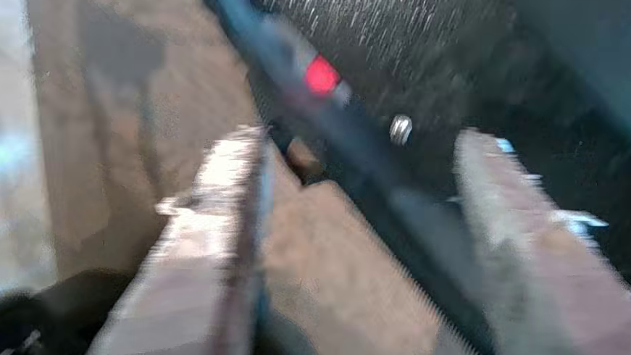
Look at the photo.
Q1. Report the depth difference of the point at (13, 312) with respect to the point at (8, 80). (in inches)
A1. about -10.3 in

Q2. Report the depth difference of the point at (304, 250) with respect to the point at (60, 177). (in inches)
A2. about -8.9 in

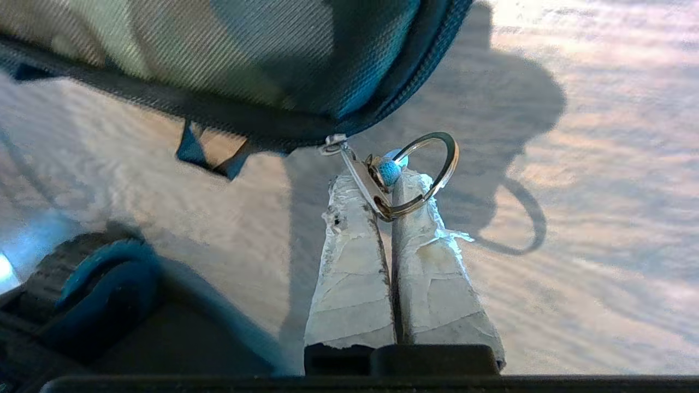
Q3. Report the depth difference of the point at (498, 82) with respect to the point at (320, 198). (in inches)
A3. about -4.1 in

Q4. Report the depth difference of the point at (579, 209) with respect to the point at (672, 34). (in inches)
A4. about 2.9 in

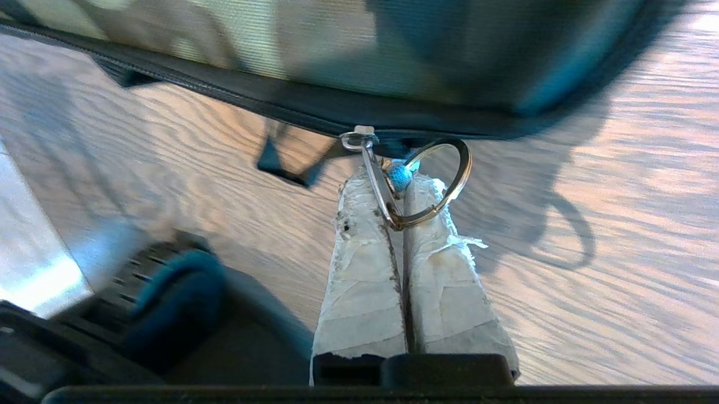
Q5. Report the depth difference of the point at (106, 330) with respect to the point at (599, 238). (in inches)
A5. about 3.8 in

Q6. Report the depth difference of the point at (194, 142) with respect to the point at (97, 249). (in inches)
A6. about -9.3 in

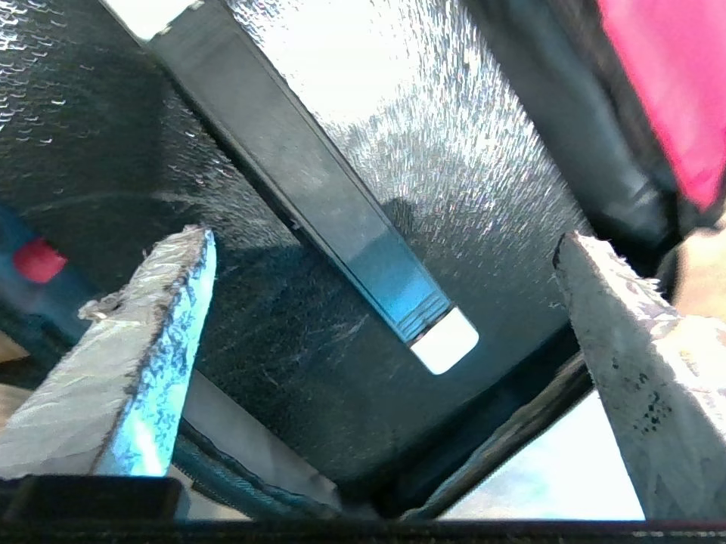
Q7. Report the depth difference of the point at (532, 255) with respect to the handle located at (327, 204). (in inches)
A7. about 1.8 in

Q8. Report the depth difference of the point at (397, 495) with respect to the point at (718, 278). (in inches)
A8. about -9.2 in

